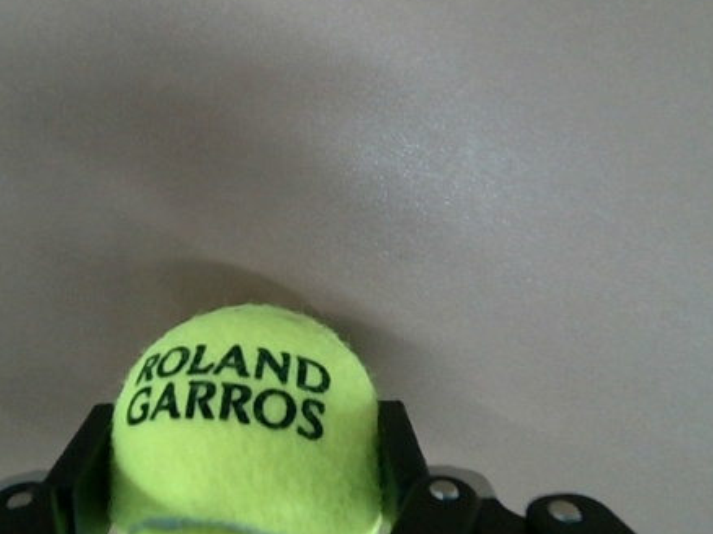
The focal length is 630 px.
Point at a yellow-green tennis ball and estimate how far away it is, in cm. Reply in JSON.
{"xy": [248, 482], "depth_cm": 11.6}
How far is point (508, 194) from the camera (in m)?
0.159
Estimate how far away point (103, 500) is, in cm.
13.2
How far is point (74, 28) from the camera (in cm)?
15.2
